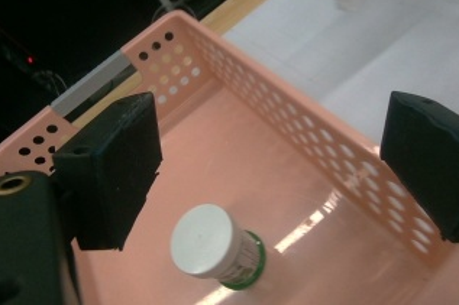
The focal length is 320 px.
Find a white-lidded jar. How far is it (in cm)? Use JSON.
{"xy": [217, 250], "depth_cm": 17.1}
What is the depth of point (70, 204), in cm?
7.0
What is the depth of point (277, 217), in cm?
22.6
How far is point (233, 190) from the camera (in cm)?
25.2
